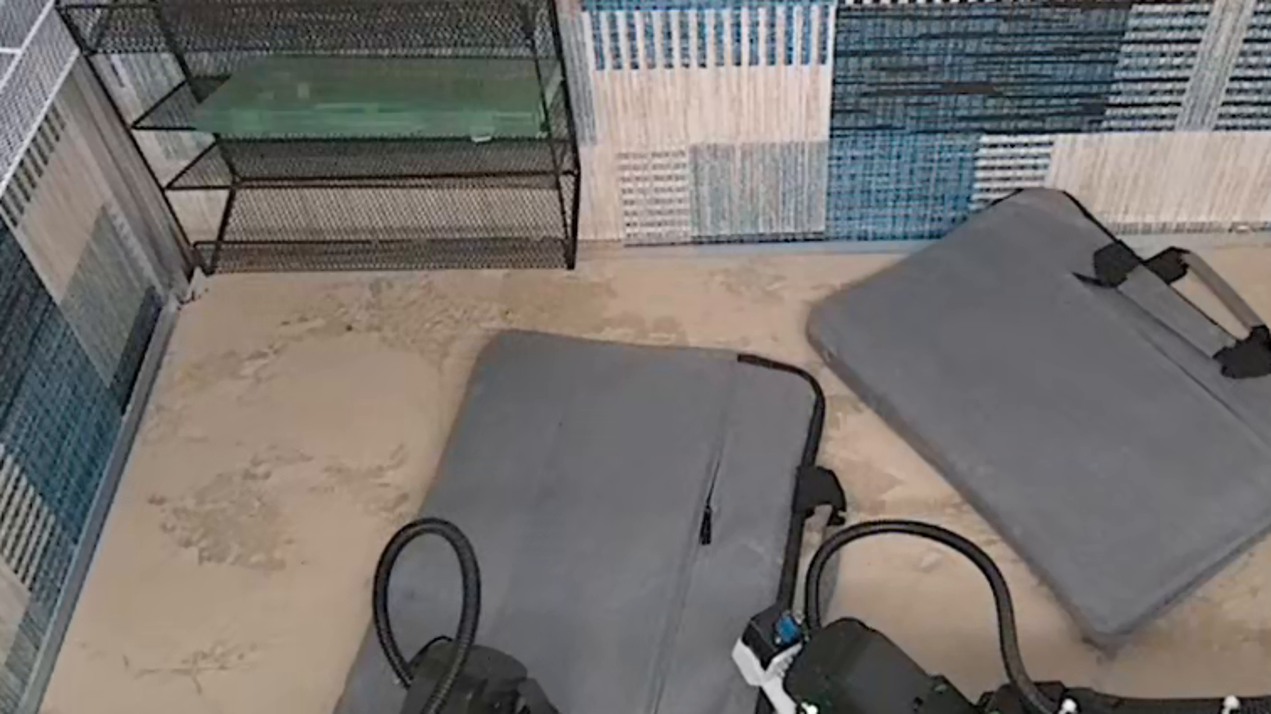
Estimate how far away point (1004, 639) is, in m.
0.72
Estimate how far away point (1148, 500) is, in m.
1.02
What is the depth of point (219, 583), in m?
1.02
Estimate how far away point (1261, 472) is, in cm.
103.0
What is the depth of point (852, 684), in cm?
68.6
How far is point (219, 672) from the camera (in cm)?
96.4
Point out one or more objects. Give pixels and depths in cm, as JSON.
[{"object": "grey laptop bag with handles", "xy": [1127, 448], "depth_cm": 103.6}]
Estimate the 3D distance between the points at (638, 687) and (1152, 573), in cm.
40.3
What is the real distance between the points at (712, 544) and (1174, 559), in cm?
35.6
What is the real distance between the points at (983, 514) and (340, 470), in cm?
53.7
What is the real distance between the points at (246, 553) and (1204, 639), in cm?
75.8
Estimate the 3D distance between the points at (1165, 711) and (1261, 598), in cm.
45.6
